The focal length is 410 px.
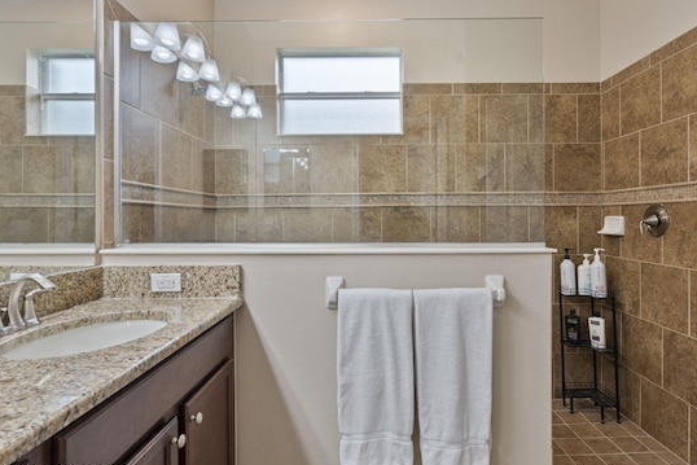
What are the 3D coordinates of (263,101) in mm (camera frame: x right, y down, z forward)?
(-474, -740, 2320)

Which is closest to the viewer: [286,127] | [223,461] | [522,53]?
[223,461]

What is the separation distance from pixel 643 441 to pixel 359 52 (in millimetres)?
2618

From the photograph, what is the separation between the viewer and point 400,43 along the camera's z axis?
7.00 feet

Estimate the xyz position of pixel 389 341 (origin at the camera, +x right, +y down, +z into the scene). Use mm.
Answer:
(153, 399, 1518)

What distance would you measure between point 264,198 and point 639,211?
2133mm

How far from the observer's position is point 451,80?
7.36ft

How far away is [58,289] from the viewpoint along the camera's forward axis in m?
1.47

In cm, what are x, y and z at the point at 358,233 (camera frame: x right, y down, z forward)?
(5, 0, 195)

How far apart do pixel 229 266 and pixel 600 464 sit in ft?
6.72

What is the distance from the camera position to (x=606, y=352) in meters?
2.54

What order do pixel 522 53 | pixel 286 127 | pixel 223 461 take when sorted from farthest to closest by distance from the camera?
pixel 286 127 → pixel 522 53 → pixel 223 461

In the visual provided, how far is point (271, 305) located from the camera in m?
1.64

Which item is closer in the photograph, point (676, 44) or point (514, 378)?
point (514, 378)

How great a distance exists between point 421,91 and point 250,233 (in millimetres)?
1218

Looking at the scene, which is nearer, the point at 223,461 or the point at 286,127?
the point at 223,461

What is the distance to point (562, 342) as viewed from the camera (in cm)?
260

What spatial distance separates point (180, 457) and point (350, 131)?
166 cm

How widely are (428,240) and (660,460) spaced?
1652 mm

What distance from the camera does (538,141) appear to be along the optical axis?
1.74m

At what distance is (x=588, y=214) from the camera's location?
8.78 feet

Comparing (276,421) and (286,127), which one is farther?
(286,127)

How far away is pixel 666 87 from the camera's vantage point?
6.83 feet
